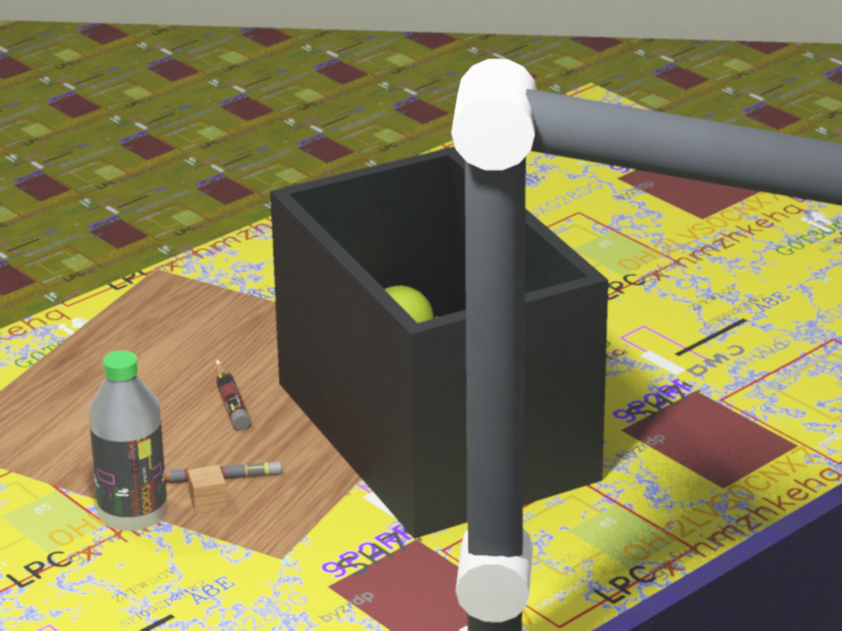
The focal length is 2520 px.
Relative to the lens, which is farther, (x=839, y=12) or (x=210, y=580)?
(x=839, y=12)

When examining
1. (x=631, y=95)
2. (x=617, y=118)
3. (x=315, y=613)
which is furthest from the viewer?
(x=631, y=95)

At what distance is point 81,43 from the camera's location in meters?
5.381

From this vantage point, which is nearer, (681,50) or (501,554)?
(501,554)

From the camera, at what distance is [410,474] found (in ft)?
7.455

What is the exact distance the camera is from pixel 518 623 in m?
2.088

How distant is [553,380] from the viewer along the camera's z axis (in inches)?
90.34

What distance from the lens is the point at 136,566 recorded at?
227.4 cm

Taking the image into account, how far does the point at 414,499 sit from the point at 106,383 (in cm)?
29.7

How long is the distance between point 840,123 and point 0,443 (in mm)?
2897

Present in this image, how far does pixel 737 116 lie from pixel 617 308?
8.059 feet

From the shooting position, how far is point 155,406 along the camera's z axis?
89.86 inches

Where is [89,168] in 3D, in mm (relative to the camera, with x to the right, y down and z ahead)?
(-642, -285, 4883)

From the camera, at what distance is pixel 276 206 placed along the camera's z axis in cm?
241.5

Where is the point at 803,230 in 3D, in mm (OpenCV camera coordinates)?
(425, -94, 2796)

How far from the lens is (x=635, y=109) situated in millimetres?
1849

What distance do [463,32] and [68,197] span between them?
1.055m

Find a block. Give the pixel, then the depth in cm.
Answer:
[207,489], 233.3 cm
